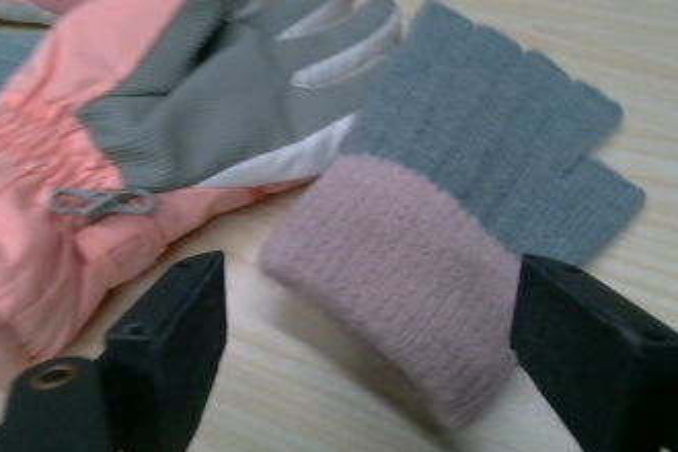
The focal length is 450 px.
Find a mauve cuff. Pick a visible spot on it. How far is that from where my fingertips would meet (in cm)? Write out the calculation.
Where the fingertips would meet: pixel (361, 272), depth: about 11.2 cm
Mauve cuff: pixel (379, 249), depth: about 13.8 cm
Forward = object depth - fingertip depth = 13.8 - 11.2 = 2.6 cm
Right of the fingertips: about 0.7 cm
Down from the fingertips: about -0.5 cm
Straight-line distance = sqrt(forward^2 + right^2 + down^2) = sqrt(2.6^2 + 0.7^2 + (-0.5)^2) = 2.7 cm
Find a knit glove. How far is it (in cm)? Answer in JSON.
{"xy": [463, 185], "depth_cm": 15.5}
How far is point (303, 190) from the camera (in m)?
0.18
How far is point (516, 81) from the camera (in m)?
0.18
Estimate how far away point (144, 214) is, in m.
0.14
